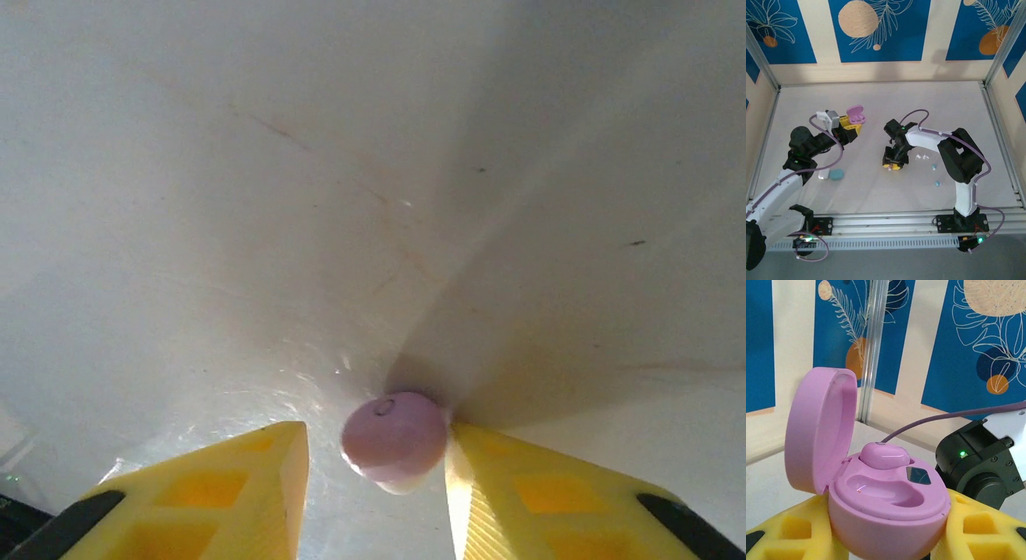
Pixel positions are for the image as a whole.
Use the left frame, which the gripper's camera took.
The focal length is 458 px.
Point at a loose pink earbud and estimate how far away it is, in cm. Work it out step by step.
Location: (396, 437)
Endpoints: (370, 479), (422, 394)
Span in pixels = sqrt((422 - 370)^2 + (479 - 394)^2) = 100 px
Real span ≈ 1.9 cm
Distance = focal length * real span / span in pixels = 458 * 1.9 / 100 = 8.7 cm
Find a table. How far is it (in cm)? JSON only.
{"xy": [233, 173], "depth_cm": 7.1}
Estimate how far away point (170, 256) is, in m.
0.09
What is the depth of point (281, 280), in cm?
8.2
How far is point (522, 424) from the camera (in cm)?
8.3
